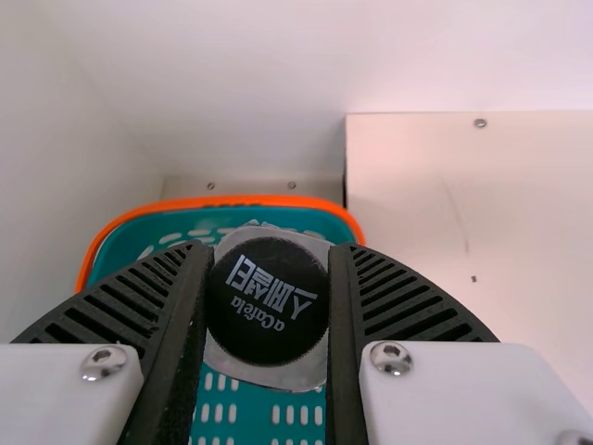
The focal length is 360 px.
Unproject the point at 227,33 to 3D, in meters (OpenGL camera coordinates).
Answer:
(-0.075, 0.197, -0.387)

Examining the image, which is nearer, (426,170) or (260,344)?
(260,344)

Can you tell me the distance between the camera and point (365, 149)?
458 millimetres

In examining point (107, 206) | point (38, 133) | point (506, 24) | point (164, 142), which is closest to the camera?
point (506, 24)

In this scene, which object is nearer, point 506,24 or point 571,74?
point 506,24

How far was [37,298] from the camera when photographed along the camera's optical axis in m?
0.40

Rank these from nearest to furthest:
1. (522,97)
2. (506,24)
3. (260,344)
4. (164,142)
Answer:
(260,344)
(506,24)
(522,97)
(164,142)

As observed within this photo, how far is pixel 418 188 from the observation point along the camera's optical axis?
0.43 meters

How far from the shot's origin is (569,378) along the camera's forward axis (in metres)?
0.33

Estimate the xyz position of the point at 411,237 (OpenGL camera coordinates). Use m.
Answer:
(0.128, -0.023, -0.402)

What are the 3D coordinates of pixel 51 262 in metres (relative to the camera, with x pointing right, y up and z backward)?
(-0.284, -0.053, -0.415)

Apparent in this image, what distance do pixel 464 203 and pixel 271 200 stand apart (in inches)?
8.71

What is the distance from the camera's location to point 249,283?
0.11 metres

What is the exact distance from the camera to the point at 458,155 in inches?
17.42

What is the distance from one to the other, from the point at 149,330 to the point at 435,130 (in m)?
0.46

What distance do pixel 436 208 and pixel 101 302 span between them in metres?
0.39

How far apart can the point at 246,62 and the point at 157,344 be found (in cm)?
40.1

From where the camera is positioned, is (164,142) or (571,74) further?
(164,142)

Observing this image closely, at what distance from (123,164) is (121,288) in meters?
0.50

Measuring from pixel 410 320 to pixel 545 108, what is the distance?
19.68 inches

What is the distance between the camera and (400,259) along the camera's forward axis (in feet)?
1.29

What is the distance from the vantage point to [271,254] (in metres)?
0.11

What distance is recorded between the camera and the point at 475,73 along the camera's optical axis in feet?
1.36
